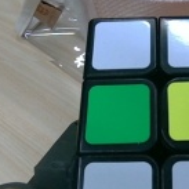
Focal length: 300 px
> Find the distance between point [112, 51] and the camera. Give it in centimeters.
8.6 cm
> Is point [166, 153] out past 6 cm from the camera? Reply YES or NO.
YES
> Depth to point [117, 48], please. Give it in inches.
3.4 in
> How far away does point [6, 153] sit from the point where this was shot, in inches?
9.5 in
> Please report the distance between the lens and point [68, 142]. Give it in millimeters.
85 mm
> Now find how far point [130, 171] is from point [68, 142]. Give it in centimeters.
2.2 cm
